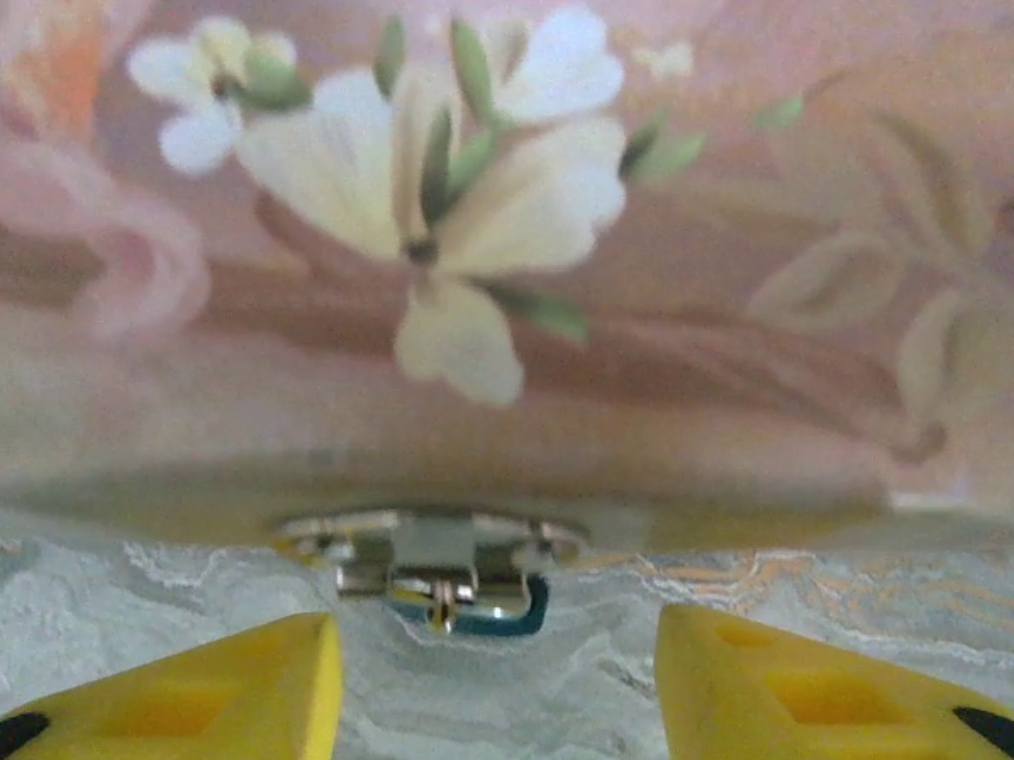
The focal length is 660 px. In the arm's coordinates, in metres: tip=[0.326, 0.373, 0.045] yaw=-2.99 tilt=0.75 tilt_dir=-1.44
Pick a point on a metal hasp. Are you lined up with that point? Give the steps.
Metal hasp: pixel (453, 569)
Where the gripper would land if it went straight down: (497, 634)
Offset right in the picture ≈ -0.005 m
Offset up in the picture ≈ 0.009 m
Picture right, in the arm's axes = (cos(yaw), sin(yaw)) = (cos(-2.99), sin(-2.99)) = (-0.989, -0.151)
Picture up, in the arm's axes = (-sin(yaw), cos(yaw)) = (0.151, -0.989)
Move = offset right × picture right + offset up × picture up = -0.005 × (-0.989, -0.151) + 0.009 × (0.151, -0.989) = (0.006, -0.008) m
New position = tip + move = (0.326, 0.373) + (0.006, -0.008) = (0.332, 0.365) m
Distance to move = √(0.006² + (-0.008)²) = 0.010 m
Lined up (within 0.02 m)? 0.010 < 0.02, so yes
